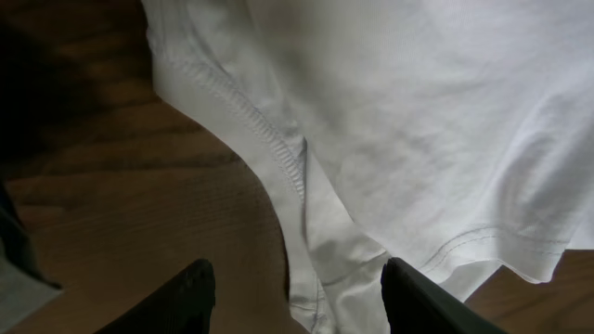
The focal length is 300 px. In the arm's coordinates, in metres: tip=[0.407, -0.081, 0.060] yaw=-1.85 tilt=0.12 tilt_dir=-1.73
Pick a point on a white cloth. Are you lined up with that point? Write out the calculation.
White cloth: pixel (403, 101)
Spot straight below the gripper: (281, 176)
Gap right in the image ≈ 0.051 m
Gap up in the image ≈ 0.042 m
Image right, in the arm's axes = (cos(yaw), sin(yaw)) = (cos(-1.85), sin(-1.85)) = (-0.276, -0.961)
Image up, in the arm's axes = (-sin(yaw), cos(yaw)) = (0.961, -0.276)
Move = gap right × image right + gap up × image up = 0.051 × (-0.276, -0.961) + 0.042 × (0.961, -0.276) = (0.026, -0.061) m
Goal = tip + move = (0.407, -0.081) + (0.026, -0.061) = (0.433, -0.142) m
Length of the move = √(0.026² + (-0.061)²) = 0.066 m
Lined up (within 0.02 m)? 0.066 ≥ 0.02, so no
